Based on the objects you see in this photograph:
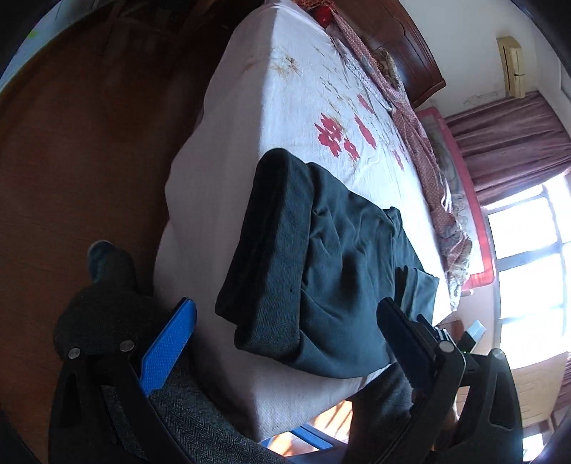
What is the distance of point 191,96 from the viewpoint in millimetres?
755

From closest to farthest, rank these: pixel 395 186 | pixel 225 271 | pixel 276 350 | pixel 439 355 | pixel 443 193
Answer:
1. pixel 439 355
2. pixel 276 350
3. pixel 225 271
4. pixel 395 186
5. pixel 443 193

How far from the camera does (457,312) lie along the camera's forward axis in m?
1.712

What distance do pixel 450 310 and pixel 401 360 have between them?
1484 mm

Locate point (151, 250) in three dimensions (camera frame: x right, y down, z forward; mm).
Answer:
(-396, 27, 572)

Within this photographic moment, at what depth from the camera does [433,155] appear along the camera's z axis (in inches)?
40.18

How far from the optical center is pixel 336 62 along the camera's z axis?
1.840 ft

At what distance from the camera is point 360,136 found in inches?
16.42

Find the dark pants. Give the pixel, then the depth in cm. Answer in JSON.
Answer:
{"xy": [321, 257], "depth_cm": 16.2}

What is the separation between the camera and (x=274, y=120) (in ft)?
0.712

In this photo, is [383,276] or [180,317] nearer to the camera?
[180,317]

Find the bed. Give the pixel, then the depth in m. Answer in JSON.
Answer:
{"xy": [285, 89], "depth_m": 0.253}

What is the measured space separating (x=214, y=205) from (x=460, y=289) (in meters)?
1.528

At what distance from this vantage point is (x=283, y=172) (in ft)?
0.475

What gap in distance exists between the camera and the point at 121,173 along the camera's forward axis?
1.738 ft

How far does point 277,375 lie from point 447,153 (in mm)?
2183

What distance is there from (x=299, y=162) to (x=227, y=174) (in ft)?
0.235

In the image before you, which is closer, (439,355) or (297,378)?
(439,355)

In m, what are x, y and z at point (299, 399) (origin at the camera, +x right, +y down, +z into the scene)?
(0.013, 0.141, 0.161)
